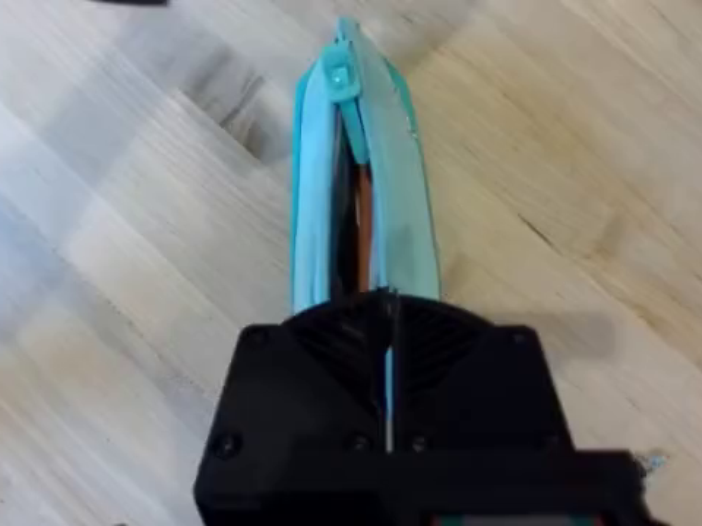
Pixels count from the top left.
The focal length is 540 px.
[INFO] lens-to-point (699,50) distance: 35.8 centimetres
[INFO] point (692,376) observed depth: 33.6 centimetres
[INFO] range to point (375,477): 11.2 centimetres
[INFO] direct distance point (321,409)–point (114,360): 26.9 centimetres
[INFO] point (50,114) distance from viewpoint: 38.6 centimetres
